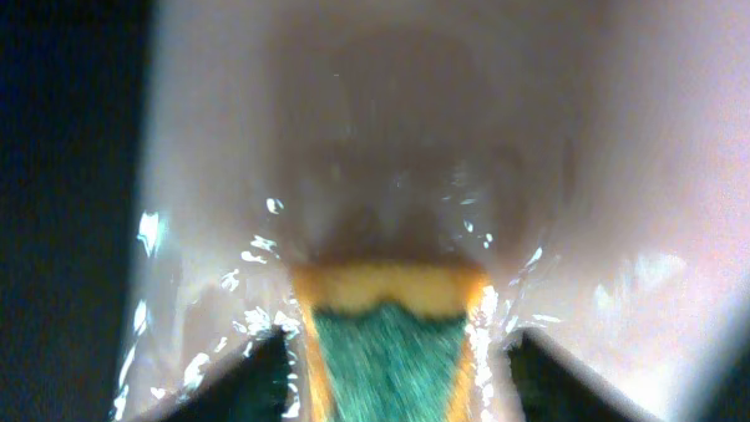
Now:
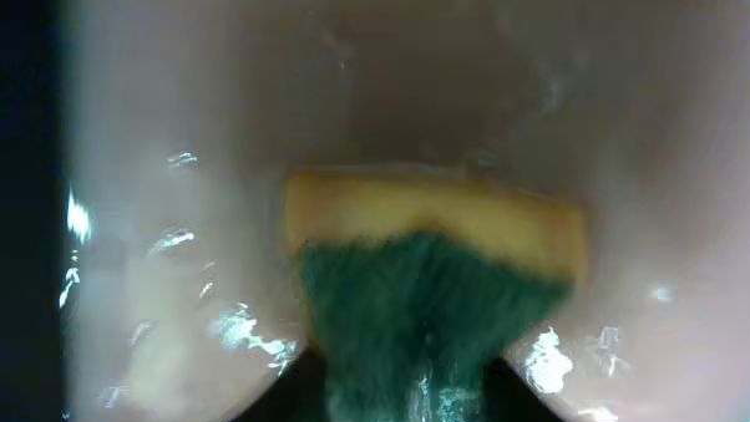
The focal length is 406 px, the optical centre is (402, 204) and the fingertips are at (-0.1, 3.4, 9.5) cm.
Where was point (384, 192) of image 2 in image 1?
[360, 277]
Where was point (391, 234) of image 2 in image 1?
[365, 305]
